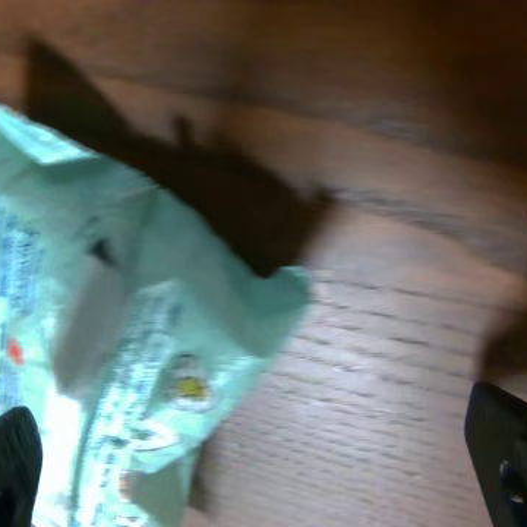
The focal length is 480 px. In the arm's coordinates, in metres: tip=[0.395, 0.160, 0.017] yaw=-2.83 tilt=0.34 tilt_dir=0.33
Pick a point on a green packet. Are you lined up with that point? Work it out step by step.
Green packet: pixel (110, 253)
Going straight down, the gripper lands at: (273, 359)
Offset right in the image ~ -0.024 m
Offset up in the image ~ 0.036 m
Image right, in the arm's axes = (cos(yaw), sin(yaw)) = (cos(-2.83), sin(-2.83)) = (-0.952, -0.307)
Image up, in the arm's axes = (-sin(yaw), cos(yaw)) = (0.307, -0.952)
Move = offset right * image right + offset up * image up = -0.024 * (-0.952, -0.307) + 0.036 * (0.307, -0.952) = (0.034, -0.027) m
Target = tip + move = (0.395, 0.160) + (0.034, -0.027) = (0.429, 0.133) m
Distance to move = sqrt(0.034**2 + (-0.027)**2) = 0.043 m
Lined up (within 0.02 m)? 0.043 >= 0.02, so no
